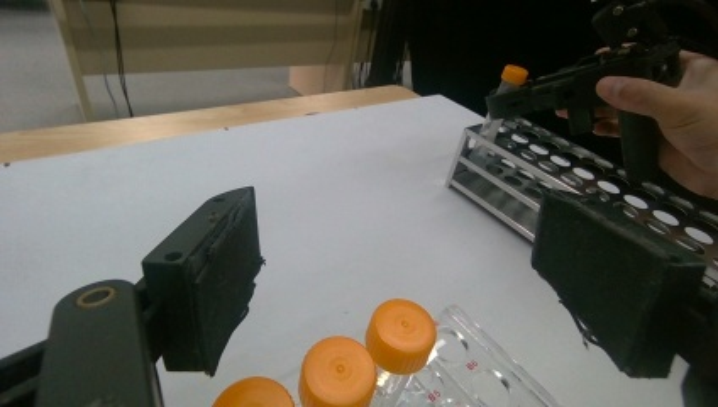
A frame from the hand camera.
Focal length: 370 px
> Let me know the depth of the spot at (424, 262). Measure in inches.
Looking through the camera, the spot at (424, 262) is about 12.4 inches away.
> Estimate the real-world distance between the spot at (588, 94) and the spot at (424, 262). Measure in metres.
The straight-line distance between the spot at (588, 94) and the spot at (424, 262) is 0.187 metres.
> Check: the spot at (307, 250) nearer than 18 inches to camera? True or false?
True
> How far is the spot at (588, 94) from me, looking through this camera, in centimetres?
Relative to the camera, the spot at (588, 94) sits at a depth of 28.9 centimetres.
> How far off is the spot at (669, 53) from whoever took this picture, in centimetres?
The spot at (669, 53) sits 25.8 centimetres from the camera.
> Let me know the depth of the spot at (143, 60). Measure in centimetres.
The camera is separated from the spot at (143, 60) by 136.1 centimetres.
